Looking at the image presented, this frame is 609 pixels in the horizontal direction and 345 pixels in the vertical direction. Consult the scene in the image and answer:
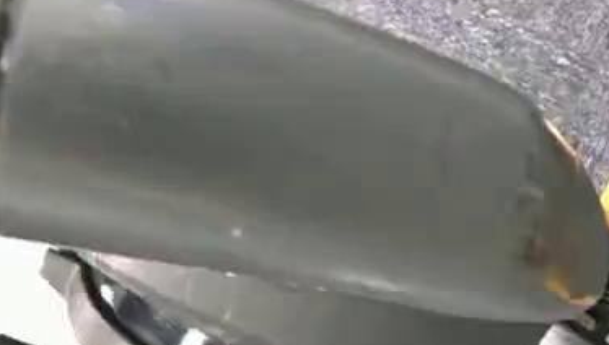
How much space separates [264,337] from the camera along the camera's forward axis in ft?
0.685

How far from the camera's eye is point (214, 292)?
0.209 m

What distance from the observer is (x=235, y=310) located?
208mm

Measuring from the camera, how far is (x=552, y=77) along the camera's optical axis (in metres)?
0.679

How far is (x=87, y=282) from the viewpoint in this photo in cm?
24.3

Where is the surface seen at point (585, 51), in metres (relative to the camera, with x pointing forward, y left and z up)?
(0.662, -0.268, 0.116)

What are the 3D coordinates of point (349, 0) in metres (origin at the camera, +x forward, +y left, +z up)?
(0.934, -0.060, 0.220)

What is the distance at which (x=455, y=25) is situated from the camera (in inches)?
31.27

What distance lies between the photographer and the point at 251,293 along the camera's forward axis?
0.208 m

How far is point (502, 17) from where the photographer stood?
2.450ft

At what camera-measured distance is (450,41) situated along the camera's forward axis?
2.590ft
